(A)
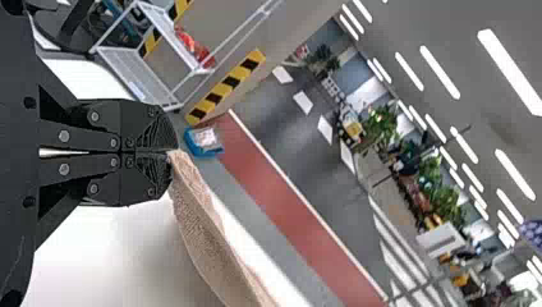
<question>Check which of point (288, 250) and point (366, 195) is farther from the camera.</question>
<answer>point (366, 195)</answer>
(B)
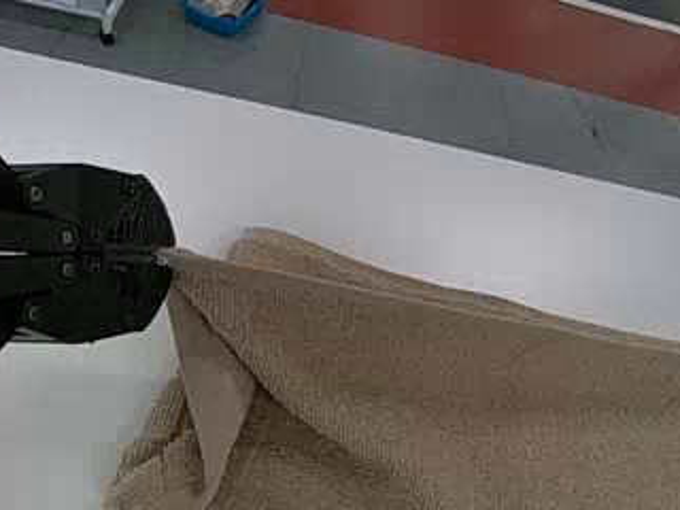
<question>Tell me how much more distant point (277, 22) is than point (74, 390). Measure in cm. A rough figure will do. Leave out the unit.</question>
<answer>159</answer>
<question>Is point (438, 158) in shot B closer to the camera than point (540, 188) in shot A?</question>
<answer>Yes</answer>
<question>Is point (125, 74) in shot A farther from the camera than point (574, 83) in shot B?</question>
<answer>No</answer>
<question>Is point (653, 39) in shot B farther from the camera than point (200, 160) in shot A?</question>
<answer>Yes</answer>
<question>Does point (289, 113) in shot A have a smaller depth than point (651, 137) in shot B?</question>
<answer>No</answer>
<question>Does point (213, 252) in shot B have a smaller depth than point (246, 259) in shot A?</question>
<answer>Yes</answer>
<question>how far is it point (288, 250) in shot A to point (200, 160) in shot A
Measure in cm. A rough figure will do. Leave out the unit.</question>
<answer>100</answer>
